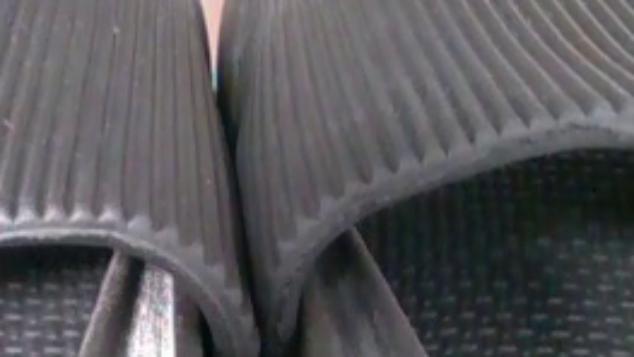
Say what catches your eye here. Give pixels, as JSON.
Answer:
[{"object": "inner walls", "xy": [239, 314]}]

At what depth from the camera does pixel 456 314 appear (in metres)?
0.145

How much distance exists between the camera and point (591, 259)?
15.4cm

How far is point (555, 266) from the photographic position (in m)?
0.152

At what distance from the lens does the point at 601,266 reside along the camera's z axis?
0.504 feet
